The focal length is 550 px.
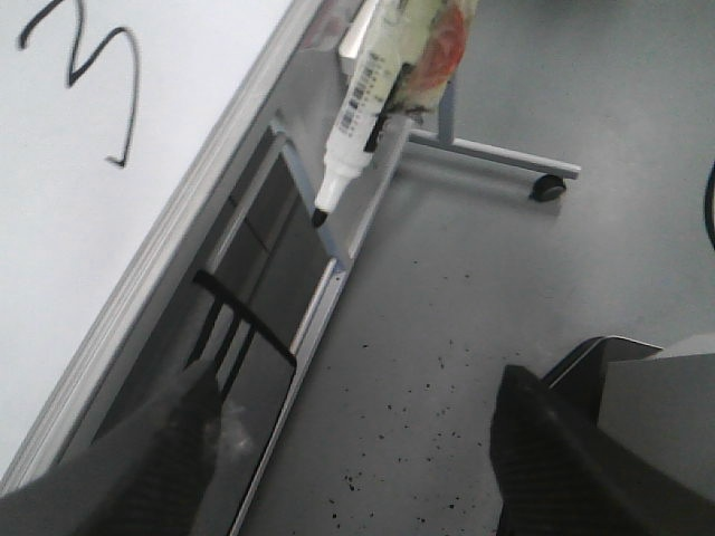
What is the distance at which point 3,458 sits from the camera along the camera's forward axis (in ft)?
0.851

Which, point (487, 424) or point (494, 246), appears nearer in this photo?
point (487, 424)

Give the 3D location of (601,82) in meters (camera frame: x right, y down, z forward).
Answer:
(0.567, -0.381, 1.295)

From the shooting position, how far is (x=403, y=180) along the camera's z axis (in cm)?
125.3

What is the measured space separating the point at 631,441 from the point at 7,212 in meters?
0.716

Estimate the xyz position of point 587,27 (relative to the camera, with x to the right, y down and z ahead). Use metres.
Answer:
(0.563, -0.538, 1.369)

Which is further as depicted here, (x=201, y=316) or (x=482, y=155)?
(x=482, y=155)

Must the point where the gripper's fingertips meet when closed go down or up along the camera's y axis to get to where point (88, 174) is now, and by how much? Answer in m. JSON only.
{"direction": "up", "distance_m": 0.070}

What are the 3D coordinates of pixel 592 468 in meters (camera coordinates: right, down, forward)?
(0.032, 0.031, 0.077)

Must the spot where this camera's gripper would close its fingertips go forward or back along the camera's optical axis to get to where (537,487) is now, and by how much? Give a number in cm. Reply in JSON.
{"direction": "back", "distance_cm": 2.4}

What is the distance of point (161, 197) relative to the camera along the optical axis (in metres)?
0.313

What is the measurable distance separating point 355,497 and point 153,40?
0.884m

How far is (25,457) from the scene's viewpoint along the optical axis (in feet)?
0.870

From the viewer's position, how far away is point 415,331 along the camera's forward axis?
109.8cm

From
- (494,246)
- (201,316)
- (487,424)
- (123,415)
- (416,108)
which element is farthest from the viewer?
(494,246)

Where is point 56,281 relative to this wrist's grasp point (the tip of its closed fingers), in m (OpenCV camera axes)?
(-0.149, -0.015, 0.160)

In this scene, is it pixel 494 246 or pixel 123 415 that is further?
pixel 494 246

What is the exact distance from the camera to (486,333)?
1.079 meters

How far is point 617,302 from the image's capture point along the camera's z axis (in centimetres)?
107.5

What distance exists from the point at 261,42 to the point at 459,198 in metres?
0.902

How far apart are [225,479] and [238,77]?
39.5cm

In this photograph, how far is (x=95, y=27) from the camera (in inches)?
11.34

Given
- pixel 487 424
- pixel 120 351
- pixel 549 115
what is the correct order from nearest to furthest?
pixel 120 351 < pixel 487 424 < pixel 549 115

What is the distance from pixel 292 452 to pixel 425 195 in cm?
60.0

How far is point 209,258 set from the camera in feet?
1.393

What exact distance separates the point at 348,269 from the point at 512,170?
62.8 cm

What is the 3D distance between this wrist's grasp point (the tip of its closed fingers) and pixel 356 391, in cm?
97.6
